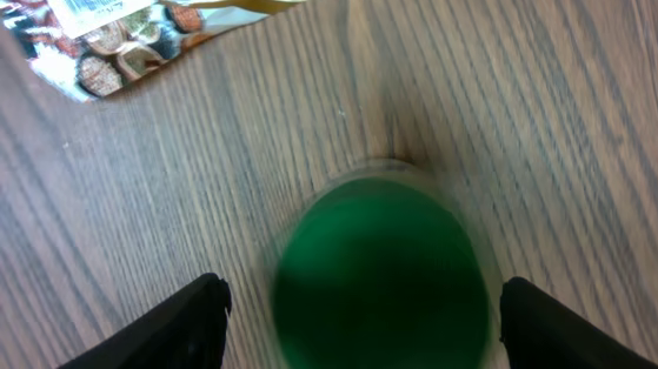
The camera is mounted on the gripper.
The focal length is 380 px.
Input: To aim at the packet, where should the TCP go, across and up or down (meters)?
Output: 0.115 meters left and 0.054 meters up should do it.
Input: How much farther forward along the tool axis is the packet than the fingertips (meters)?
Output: The packet: 0.094 meters.
